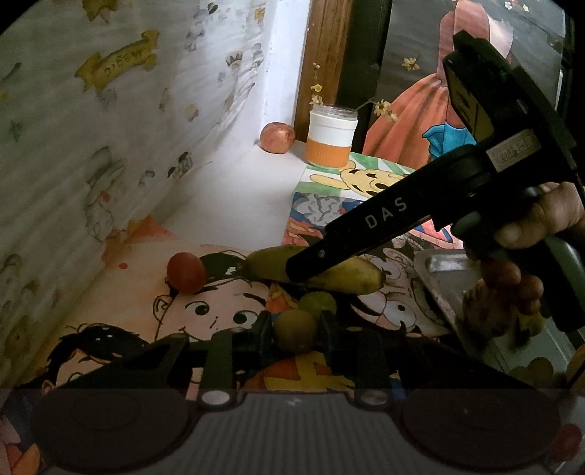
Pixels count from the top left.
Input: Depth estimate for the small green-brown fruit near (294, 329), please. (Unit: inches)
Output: roughly 5.7 in
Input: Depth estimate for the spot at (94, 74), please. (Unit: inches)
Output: roughly 3.6 in
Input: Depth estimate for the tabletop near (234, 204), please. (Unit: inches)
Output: roughly 12.0 in
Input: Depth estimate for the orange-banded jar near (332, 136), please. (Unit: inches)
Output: roughly 16.6 in
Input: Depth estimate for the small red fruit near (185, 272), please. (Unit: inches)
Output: roughly 7.1 in
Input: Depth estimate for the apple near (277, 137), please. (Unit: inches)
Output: roughly 18.2 in
